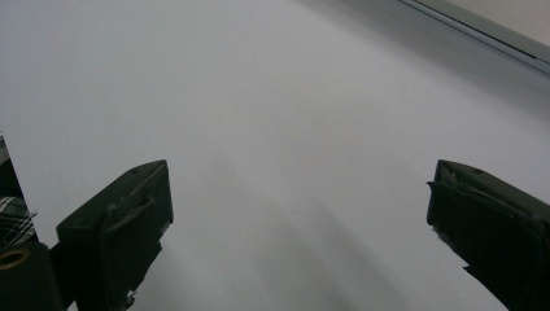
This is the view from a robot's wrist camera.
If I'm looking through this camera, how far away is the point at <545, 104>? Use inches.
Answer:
Close to 7.1 in.
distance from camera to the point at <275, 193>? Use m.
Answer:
Approximately 0.151 m.
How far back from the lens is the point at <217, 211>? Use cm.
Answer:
Roughly 14.6 cm.
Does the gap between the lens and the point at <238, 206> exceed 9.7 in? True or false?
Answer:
false
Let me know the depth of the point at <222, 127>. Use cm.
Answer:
I'd say 17.5 cm.
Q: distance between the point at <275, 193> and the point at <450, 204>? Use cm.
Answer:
About 8.7 cm apart.
